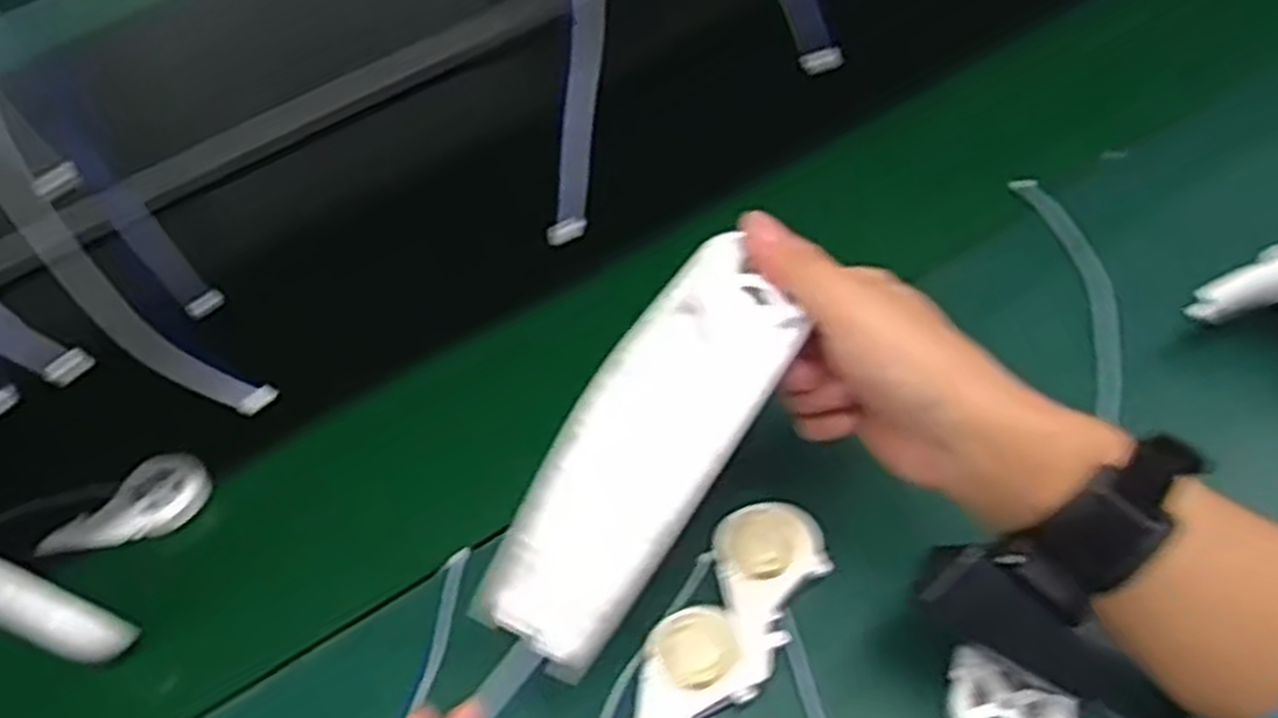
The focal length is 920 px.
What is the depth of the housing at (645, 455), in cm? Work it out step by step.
Endpoints: (759, 274), (512, 651)
True span ≈ 17.7 cm
Span in the image = √((759 - 512)² + (651 - 274)²) = 451 px
Depth = focal length × true span / span in the image = 920 × 17.7 / 451 = 36.1 cm
